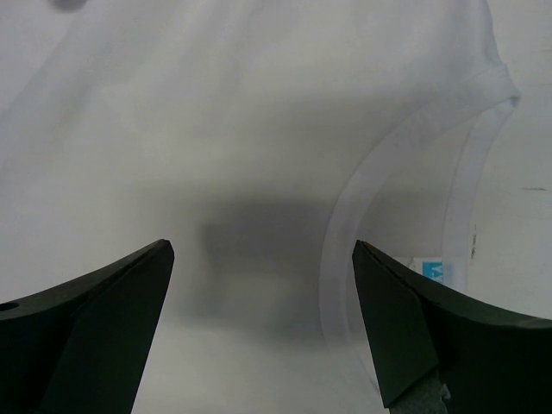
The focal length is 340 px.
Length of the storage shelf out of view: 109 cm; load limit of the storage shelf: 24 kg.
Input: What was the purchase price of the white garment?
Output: The price of the garment cannot be determined from the photo.
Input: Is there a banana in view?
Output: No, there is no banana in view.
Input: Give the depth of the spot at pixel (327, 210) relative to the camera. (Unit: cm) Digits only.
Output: 17.1
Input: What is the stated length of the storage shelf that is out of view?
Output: The stated length of the storage shelf is 109 cm.
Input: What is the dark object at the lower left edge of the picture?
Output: It appears to be one of the gripper's fingers.
